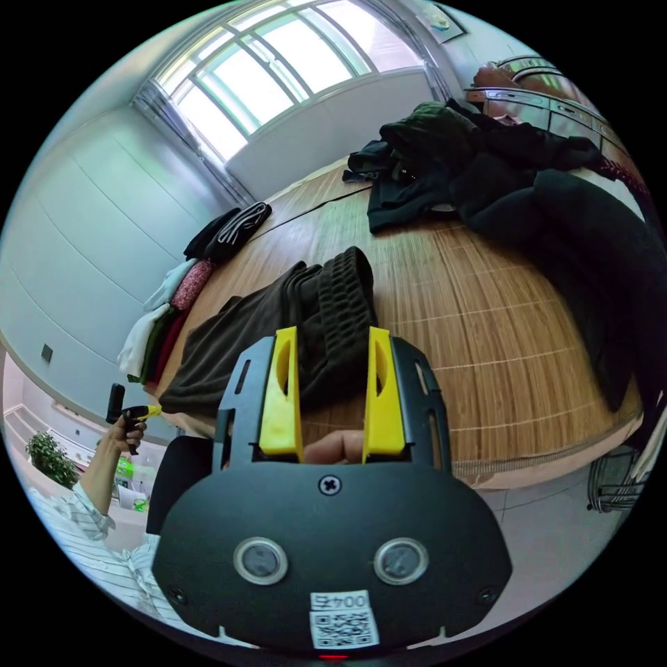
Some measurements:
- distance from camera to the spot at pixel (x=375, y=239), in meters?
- 0.412 meters
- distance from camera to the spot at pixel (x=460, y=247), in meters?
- 0.289 meters
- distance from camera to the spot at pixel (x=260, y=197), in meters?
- 2.068 meters
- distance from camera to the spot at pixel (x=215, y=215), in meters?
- 1.944 meters
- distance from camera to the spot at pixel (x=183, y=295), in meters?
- 0.871 meters
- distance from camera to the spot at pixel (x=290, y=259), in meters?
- 0.556 meters
